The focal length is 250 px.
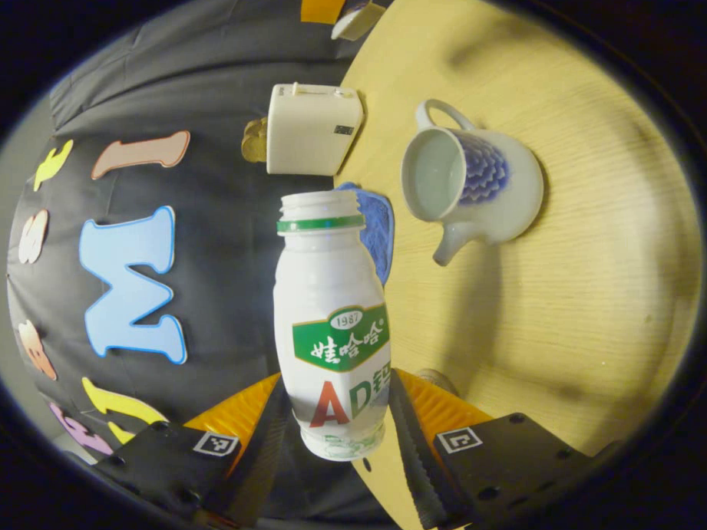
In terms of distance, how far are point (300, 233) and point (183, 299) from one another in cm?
43.4

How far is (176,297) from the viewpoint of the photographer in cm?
37.3

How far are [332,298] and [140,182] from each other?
0.570m

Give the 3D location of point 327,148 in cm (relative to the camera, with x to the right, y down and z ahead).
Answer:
(-4.3, -24.1, 39.3)

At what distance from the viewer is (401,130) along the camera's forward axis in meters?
0.299

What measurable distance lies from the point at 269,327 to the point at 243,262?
0.155 metres

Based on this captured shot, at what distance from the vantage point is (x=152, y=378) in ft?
1.073

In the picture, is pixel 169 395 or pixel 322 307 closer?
pixel 322 307

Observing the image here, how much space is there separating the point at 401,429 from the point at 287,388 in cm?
5.9

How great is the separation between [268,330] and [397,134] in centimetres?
45.7

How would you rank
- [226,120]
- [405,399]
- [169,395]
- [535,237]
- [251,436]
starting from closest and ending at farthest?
[251,436] < [405,399] < [535,237] < [169,395] < [226,120]

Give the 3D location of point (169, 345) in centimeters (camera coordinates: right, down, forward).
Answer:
(-36.2, 18.4, 35.3)

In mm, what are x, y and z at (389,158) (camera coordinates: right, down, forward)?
(59, -185, 337)

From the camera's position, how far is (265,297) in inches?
17.59

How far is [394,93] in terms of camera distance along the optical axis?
28.8 centimetres

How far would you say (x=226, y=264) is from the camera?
42.2 cm

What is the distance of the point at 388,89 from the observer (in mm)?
298

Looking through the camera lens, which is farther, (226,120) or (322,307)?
(226,120)

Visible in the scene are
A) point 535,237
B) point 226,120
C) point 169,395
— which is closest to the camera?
point 535,237

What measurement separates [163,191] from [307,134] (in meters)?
0.333

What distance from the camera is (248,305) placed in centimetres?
43.2

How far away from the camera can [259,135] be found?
0.361 m

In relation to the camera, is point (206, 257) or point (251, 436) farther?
point (206, 257)
